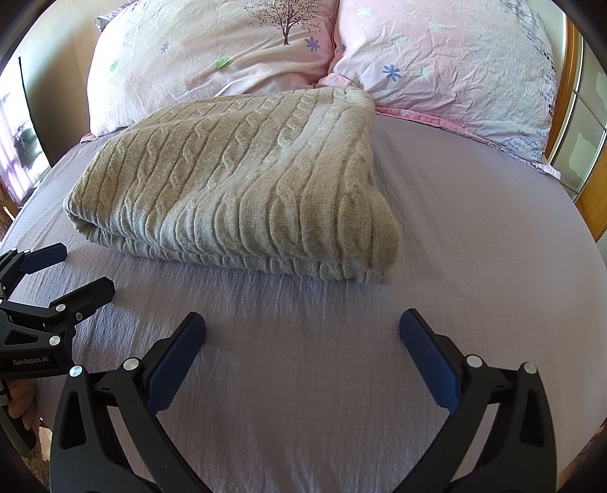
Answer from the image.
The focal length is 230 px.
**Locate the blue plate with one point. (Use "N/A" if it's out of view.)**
N/A

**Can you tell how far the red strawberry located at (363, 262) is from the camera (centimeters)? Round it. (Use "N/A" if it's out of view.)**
N/A

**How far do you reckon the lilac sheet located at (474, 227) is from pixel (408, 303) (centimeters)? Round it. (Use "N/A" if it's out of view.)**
10 cm

